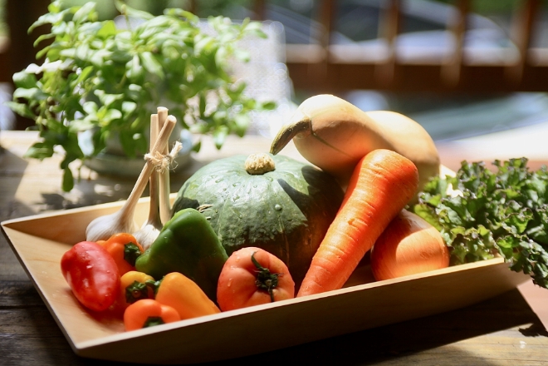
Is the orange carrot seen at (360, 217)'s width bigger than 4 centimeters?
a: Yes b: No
a
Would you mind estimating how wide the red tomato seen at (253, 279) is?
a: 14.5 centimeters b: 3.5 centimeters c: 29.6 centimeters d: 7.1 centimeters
d
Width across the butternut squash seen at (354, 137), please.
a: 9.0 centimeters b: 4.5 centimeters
a
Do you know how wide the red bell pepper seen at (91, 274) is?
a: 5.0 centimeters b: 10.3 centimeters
a
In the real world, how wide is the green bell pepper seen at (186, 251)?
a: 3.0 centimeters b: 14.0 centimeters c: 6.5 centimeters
c
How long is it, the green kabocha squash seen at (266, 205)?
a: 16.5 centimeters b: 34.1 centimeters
a
